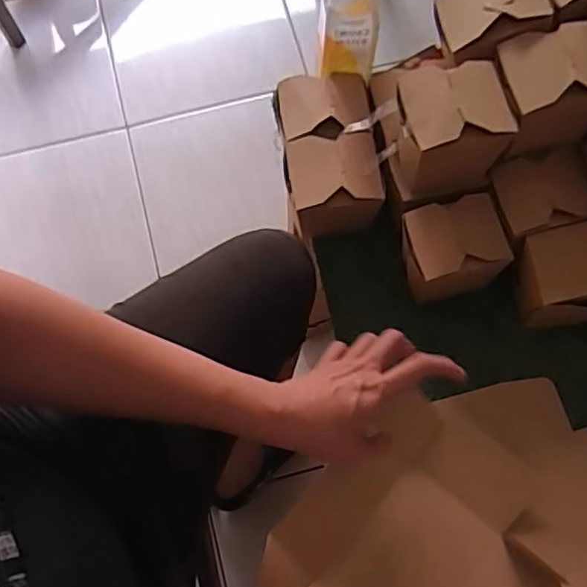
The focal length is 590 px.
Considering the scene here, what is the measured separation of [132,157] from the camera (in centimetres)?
138.7

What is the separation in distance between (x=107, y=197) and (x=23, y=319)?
3.430ft

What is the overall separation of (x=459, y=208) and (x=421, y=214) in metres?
0.040

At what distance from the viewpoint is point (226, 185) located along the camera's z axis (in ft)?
4.574

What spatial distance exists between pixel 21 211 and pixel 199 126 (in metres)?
0.444

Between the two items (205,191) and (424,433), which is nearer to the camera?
(424,433)

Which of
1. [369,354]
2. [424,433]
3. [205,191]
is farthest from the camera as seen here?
[205,191]

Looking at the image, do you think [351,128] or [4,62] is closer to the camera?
[351,128]

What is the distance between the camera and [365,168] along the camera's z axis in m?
0.659

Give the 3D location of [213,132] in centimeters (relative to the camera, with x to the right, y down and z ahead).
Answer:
(-17.0, -32.9, 137.8)

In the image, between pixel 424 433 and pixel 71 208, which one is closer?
pixel 424 433

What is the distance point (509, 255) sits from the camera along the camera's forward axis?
0.621m

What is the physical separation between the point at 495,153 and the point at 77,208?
1.051 metres

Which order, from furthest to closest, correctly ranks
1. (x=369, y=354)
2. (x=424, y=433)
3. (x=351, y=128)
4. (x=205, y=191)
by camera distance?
1. (x=205, y=191)
2. (x=351, y=128)
3. (x=424, y=433)
4. (x=369, y=354)

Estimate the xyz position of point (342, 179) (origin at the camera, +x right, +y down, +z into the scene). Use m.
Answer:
(0.054, -0.113, 0.661)

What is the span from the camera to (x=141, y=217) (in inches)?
55.70

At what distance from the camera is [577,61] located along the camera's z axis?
607 mm

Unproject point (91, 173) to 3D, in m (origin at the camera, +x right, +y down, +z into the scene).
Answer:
(-0.441, -0.245, 1.391)

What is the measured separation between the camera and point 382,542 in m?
0.565

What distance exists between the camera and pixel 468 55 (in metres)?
0.634

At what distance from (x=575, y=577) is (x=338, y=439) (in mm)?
311

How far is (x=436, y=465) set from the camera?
1.951 ft

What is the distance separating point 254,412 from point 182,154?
40.38 inches
